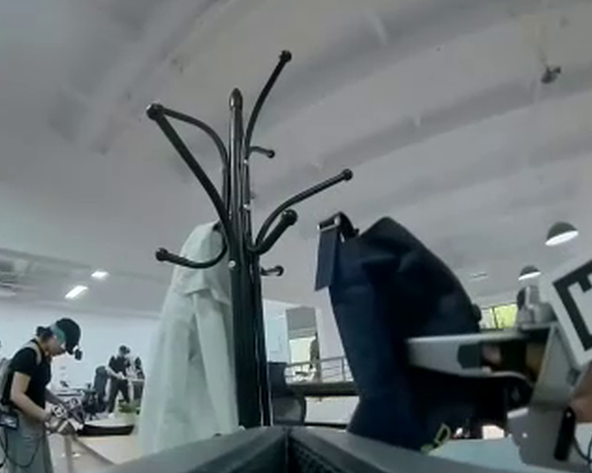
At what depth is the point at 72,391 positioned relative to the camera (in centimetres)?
366.0

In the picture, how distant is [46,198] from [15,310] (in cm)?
312.6

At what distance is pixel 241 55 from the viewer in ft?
7.373

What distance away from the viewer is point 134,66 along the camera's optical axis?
1.991 m

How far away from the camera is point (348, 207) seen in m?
4.731

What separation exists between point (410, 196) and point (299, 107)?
254.3cm

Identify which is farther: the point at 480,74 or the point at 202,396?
the point at 480,74

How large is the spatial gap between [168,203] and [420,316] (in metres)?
3.697

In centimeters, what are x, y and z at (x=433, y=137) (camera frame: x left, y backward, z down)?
(-169.9, -335.9, -126.0)

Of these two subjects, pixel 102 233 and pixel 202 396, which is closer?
pixel 202 396

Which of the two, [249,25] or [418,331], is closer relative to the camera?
[418,331]

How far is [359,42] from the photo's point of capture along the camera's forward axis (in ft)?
7.543

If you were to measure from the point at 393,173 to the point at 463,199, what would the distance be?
1501mm

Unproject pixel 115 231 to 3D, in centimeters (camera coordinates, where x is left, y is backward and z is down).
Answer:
(196.4, -278.4, -10.0)

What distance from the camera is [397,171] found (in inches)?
158.23

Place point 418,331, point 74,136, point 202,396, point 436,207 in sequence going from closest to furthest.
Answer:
point 418,331
point 202,396
point 74,136
point 436,207

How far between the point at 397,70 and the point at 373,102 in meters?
0.459

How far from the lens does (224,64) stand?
7.530 feet

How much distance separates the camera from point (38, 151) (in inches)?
86.06

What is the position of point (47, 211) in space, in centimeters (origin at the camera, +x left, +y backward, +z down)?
(236.8, -220.3, -32.8)

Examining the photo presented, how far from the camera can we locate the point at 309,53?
2.354m

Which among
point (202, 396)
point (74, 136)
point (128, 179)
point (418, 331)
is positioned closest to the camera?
point (418, 331)

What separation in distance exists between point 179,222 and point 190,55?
208.5cm
